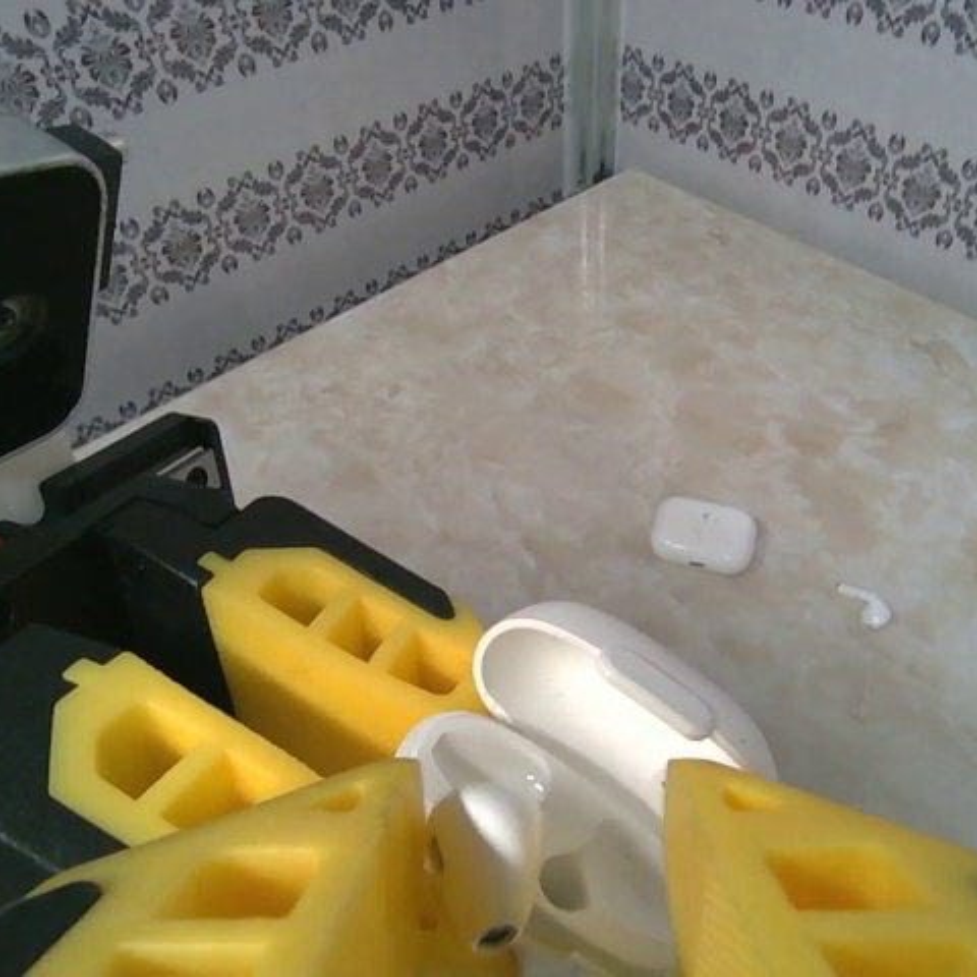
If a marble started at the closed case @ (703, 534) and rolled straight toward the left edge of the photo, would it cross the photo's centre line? yes
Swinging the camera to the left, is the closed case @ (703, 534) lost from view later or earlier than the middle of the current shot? earlier
